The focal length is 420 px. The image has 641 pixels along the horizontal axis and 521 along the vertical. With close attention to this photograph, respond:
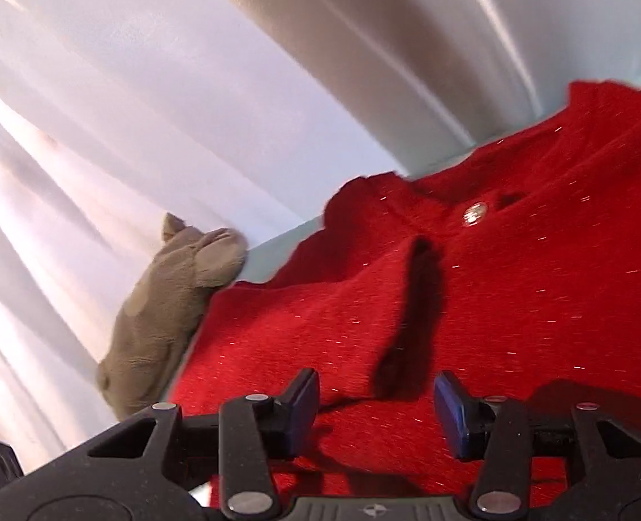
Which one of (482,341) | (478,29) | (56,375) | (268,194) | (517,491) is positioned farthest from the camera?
(56,375)

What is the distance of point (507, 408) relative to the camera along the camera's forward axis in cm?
8.5

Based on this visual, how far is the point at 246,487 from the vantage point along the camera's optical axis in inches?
2.40

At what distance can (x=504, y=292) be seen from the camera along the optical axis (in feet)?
0.69

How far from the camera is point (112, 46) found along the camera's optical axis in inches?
14.84

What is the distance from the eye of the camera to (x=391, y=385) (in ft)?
0.73

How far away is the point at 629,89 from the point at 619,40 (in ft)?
0.24

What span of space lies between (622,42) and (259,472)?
36.8 cm

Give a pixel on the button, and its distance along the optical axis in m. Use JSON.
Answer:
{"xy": [476, 214], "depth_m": 0.261}

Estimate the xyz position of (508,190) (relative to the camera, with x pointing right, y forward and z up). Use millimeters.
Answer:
(123, 258, 48)

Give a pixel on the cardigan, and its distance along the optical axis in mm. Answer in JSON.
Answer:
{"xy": [596, 265], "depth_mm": 173}

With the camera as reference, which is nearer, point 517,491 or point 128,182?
point 517,491

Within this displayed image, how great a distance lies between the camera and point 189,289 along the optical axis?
586 millimetres

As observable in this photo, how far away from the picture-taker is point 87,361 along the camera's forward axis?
2.194ft

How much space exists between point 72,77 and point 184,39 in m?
0.20

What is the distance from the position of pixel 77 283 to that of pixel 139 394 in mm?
277

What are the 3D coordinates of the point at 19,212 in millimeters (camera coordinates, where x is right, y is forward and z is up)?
(-550, 623, 93)

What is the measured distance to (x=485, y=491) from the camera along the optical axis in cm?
5.5

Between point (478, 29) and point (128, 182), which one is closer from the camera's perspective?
point (478, 29)
